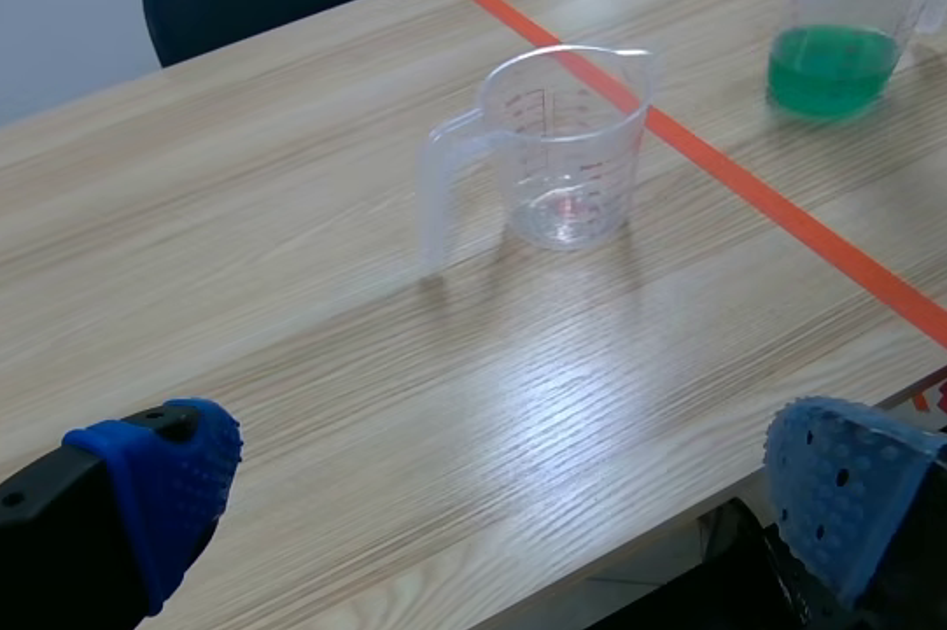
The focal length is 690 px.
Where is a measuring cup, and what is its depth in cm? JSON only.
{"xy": [561, 144], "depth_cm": 33.8}
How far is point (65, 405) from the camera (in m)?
0.387
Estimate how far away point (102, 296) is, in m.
0.441
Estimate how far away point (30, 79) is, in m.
0.812
